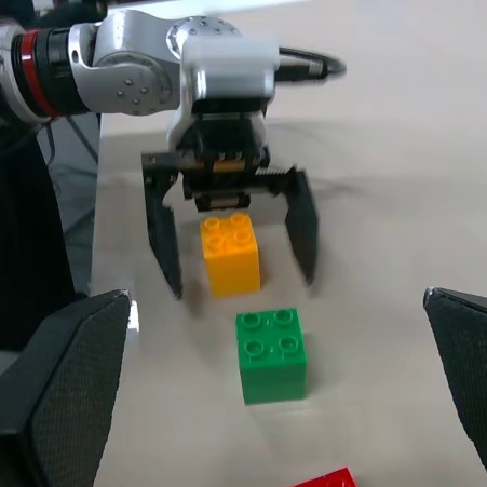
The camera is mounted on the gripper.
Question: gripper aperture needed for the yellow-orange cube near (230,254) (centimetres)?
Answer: I'd put it at 3.0 centimetres.

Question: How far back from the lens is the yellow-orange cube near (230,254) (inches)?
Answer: Estimated at 9.2 inches.

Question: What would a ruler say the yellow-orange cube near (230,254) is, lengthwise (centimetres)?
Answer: About 4.7 centimetres.

